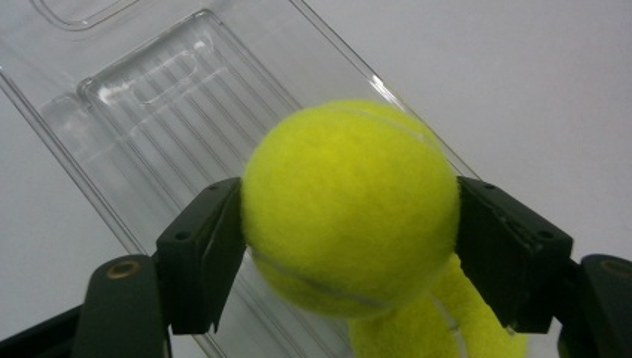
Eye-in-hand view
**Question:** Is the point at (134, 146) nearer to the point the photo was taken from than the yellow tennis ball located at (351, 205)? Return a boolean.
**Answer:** False

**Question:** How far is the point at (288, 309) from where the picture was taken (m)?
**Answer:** Close to 0.165 meters.

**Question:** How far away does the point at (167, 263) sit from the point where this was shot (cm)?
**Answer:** Looks like 6.3 centimeters.

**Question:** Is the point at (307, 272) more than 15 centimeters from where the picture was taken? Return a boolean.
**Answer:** False

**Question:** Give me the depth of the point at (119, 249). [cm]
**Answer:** Somewhere near 16.6 centimeters.

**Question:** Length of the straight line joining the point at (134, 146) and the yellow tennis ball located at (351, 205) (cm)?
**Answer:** Around 15.5 centimeters, point to point.

